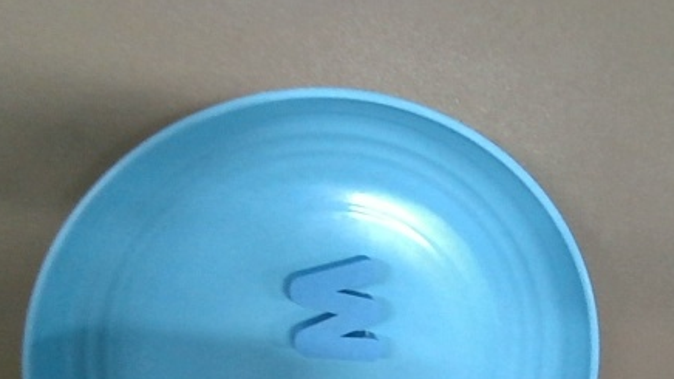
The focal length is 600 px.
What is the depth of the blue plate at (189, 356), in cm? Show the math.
Actual size ≈ 18.9 cm
Edge pixels: (25, 340), (592, 302)
Size in the image = √((592 − 25)² + (340 − 302)²) = 568 px
Depth = focal length × actual size ÷ size in the image = 600 × 18.9 ÷ 568 = 20.0 cm
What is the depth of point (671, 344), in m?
0.251
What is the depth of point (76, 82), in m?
0.197
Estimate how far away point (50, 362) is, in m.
0.195
